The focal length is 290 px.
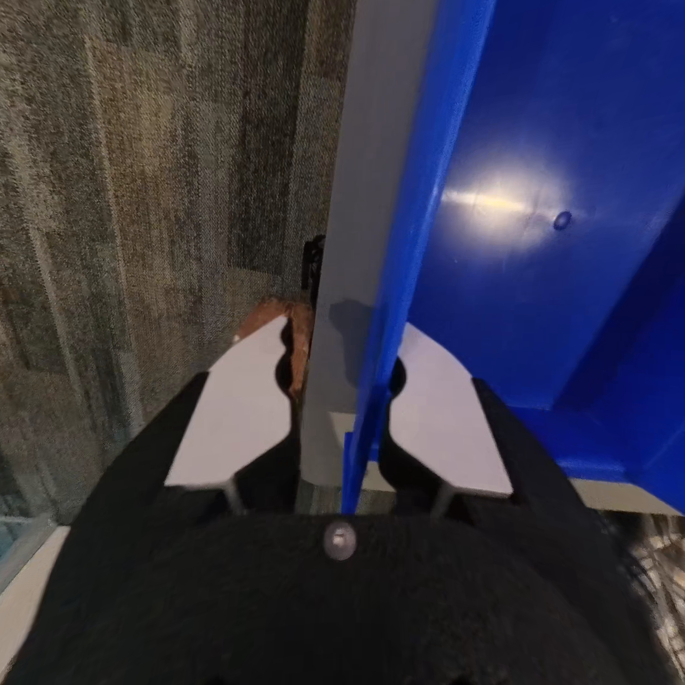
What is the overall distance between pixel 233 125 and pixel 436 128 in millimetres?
907

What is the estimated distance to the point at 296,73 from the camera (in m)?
0.705

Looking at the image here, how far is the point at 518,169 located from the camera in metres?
0.156

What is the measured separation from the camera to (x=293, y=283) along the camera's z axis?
0.941 metres

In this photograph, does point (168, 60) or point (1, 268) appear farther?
point (1, 268)

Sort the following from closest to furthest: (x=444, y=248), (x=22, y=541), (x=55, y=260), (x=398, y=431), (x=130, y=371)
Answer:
(x=398, y=431), (x=444, y=248), (x=55, y=260), (x=130, y=371), (x=22, y=541)

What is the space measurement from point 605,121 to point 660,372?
15.8 centimetres

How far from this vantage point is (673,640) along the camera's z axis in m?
0.294

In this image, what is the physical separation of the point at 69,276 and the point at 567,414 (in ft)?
4.202

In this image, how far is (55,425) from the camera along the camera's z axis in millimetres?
1195

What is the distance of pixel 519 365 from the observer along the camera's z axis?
0.698 feet

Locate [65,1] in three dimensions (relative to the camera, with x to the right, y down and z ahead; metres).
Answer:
(-0.620, -0.764, 0.644)

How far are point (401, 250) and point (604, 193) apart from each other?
0.157m

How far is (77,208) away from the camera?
0.830 meters

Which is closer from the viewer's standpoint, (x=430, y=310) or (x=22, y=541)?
(x=430, y=310)

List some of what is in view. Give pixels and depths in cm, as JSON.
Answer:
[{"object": "empty blue bin", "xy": [419, 222], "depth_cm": 7.4}]

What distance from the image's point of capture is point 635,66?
0.136 meters

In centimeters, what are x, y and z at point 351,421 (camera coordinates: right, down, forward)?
(0.7, 6.4, 23.3)
